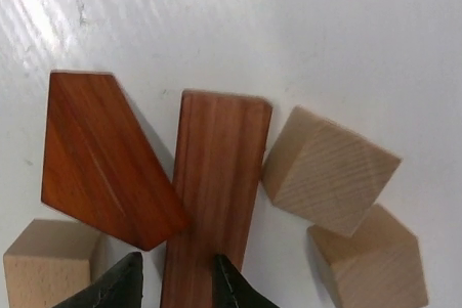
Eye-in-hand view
### Pretend the robot grabs the reddish wedge seen at [106, 174] and brings it to the reddish-brown bar seen at [213, 205]. Does the gripper carry it left or right in the frame?
Right.

### Is the reddish wedge seen at [106, 174] narrow enough to grasp if the fingers open to 2.3 centimetres? Answer yes or no.
No.

